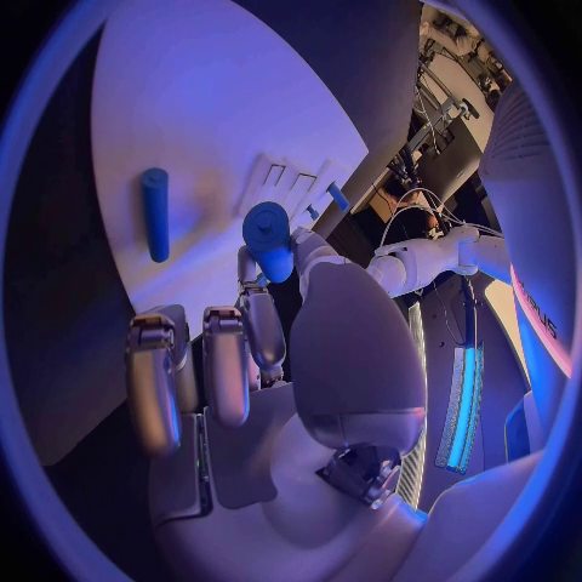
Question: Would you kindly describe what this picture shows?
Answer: A wide-angle view shows a robotic hand with metallic fingers near blue cylindrical objects and a pale tabletop, with another robot arm and some equipment in the background.

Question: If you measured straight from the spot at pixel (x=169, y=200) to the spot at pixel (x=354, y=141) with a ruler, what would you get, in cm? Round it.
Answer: 25

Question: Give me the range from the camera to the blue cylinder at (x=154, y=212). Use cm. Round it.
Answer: 6

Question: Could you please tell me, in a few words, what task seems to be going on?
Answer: Picking up or handling pegs

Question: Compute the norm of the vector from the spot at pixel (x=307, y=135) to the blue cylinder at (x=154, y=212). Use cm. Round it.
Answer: 14

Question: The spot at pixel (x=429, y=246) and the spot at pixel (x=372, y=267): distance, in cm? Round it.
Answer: 19

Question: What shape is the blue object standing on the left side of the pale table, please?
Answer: It is a slim cylinder.

